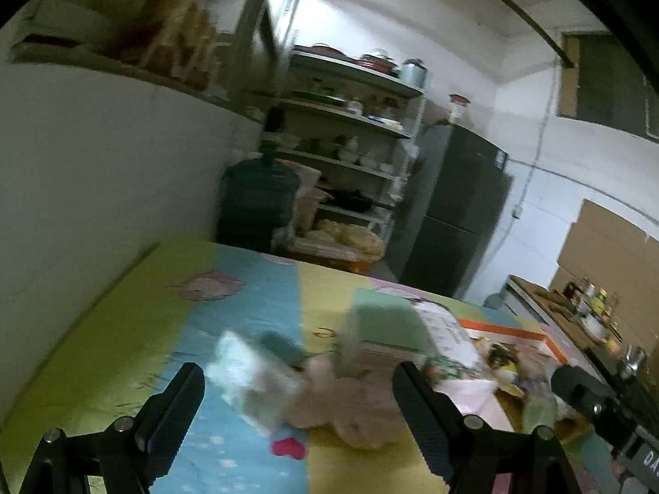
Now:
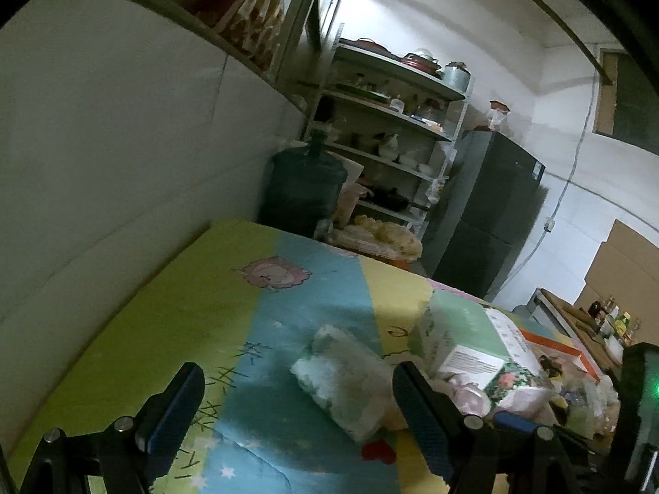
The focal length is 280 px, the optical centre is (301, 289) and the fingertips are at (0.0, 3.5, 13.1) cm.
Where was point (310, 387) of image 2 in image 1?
[220, 388]
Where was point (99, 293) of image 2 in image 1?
[53, 316]
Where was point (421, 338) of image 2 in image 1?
[343, 338]
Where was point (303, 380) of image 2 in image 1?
[214, 382]
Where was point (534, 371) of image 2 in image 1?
[468, 363]
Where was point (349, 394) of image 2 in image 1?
[249, 393]
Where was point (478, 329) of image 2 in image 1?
[400, 326]
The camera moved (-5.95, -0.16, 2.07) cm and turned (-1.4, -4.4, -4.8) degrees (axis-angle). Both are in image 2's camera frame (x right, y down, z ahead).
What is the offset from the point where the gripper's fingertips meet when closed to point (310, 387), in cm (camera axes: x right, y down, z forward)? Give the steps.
In image 1: (220, 388)
Lens distortion: too large to triangulate
Estimated depth ≈ 18.7 cm
Right of the camera ≈ 0.6 cm
Down from the camera ≈ 6.9 cm
From the fingertips = (right, down, depth) - fingertips = (0.6, 6.9, 18.7) - (0.0, 3.5, 13.1) = (0.6, 3.4, 5.6) cm
Would the fingertips close on that exact spot? no
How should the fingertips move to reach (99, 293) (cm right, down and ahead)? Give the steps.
In image 1: (53, 316)
Lens distortion: too large to triangulate
Estimated depth ≈ 18.9 cm
Right of the camera ≈ -16.8 cm
Down from the camera ≈ 0.4 cm
From the fingertips = (right, down, depth) - fingertips = (-16.8, 0.4, 18.9) - (0.0, 3.5, 13.1) = (-16.8, -3.1, 5.8) cm
Would the fingertips close on that exact spot? no
